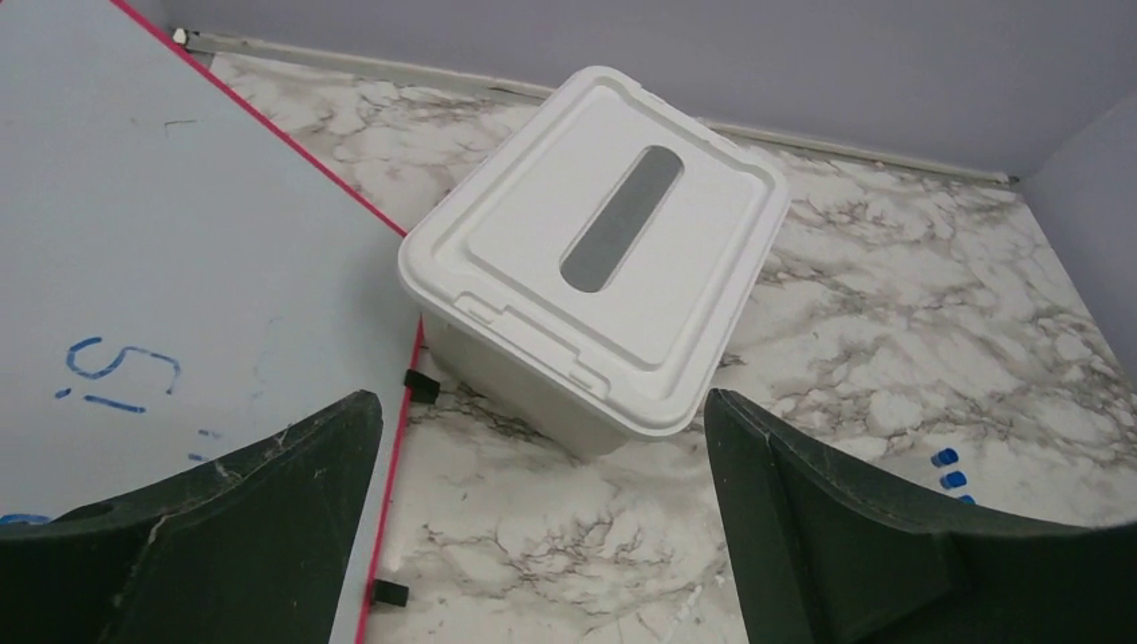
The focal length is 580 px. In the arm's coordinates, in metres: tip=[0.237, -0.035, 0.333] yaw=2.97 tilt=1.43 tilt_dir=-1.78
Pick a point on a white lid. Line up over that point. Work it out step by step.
White lid: pixel (617, 204)
Going straight down, the gripper lands at: (445, 583)
Offset right in the picture ≈ 0.086 m
Offset up in the picture ≈ 0.237 m
Picture right, in the arm's axes = (cos(yaw), sin(yaw)) = (cos(2.97), sin(2.97)) = (-0.985, 0.171)
Picture up, in the arm's axes = (-sin(yaw), cos(yaw)) = (-0.171, -0.985)
Move = offset right × picture right + offset up × picture up = 0.086 × (-0.985, 0.171) + 0.237 × (-0.171, -0.985) = (-0.125, -0.219) m
Goal = tip + move = (0.237, -0.035) + (-0.125, -0.219) = (0.112, -0.254) m
Distance to move = √((-0.125)² + (-0.219)²) = 0.252 m
Lined up to begin with (within 0.02 m)? 0.252 ≥ 0.02, so no
